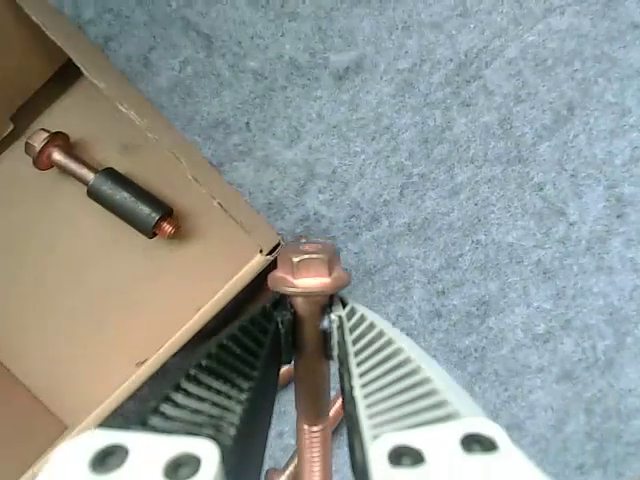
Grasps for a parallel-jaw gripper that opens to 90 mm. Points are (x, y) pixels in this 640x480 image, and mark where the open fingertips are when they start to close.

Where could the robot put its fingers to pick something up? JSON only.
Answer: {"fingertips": [[91, 219], [136, 149]]}

